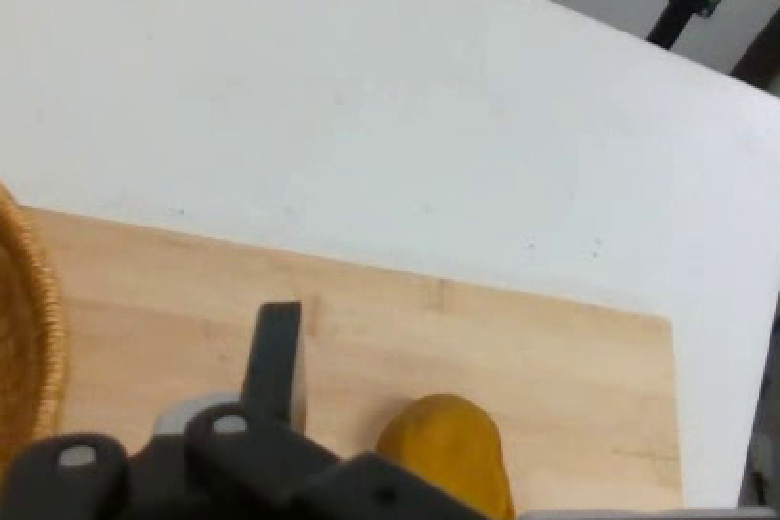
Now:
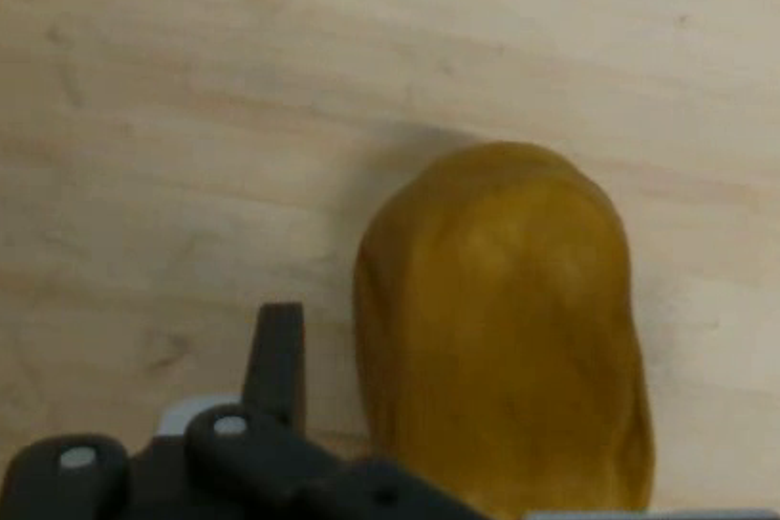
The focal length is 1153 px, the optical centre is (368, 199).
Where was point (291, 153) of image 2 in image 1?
[336, 411]
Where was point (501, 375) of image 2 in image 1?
[448, 490]
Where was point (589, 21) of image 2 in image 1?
[475, 347]
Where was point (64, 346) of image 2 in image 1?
hidden
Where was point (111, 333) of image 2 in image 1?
hidden
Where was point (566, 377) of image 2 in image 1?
[476, 490]
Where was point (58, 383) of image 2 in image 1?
out of view
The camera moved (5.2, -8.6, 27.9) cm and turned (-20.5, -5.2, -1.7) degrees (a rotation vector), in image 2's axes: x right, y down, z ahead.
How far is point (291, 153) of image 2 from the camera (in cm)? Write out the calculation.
In image 1: (336, 411)
Lens distortion: small
With the camera's turn undone = (336, 411) rotated by (20.5, 5.2, 1.7) degrees = (442, -6)
Parallax in y = -6 - 153 = -159 px
Pixels from centre = -6 - 199 = -205 px
Depth = (focal length * move down - pixels from centre * move ahead) / parallax = (1153 * (-8.6) - (-205) * 27.9) / (-159) = (-9915.8 - (-5719.5)) / (-159) = -4196.3 / (-159) = 26.4 cm
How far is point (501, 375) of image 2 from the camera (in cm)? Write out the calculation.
In image 1: (448, 490)
Lens distortion: small
With the camera's turn undone = (448, 490) rotated by (20.5, 5.2, 1.7) degrees = (549, 75)
Parallax in y = 75 - 375 = -300 px
Pixels from centre = 75 - 199 = -124 px
Depth = (focal length * move down - pixels from centre * move ahead) / parallax = (1153 * (-8.6) - (-124) * 27.9) / (-300) = (-9915.8 - (-3459.6)) / (-300) = -6456.2 / (-300) = 21.5 cm
